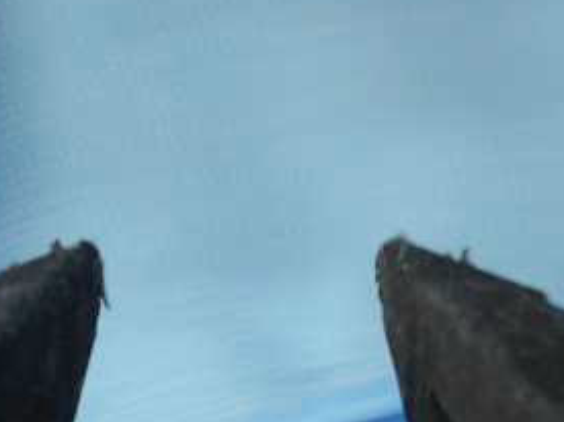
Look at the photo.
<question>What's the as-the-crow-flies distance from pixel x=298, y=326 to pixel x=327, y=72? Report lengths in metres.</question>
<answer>That's roughly 0.04 metres.</answer>
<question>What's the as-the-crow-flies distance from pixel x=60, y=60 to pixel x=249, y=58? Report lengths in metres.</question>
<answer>That's roughly 0.03 metres.</answer>
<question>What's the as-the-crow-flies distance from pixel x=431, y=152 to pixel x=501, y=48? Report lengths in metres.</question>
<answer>That's roughly 0.02 metres.</answer>
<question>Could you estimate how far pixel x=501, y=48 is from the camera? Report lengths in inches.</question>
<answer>Estimated at 9 inches.</answer>
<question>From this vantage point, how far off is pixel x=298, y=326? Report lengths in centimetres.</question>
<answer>Roughly 23 centimetres from the viewpoint.</answer>
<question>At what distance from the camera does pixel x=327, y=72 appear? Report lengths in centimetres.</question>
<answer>Depth: 23 centimetres.</answer>
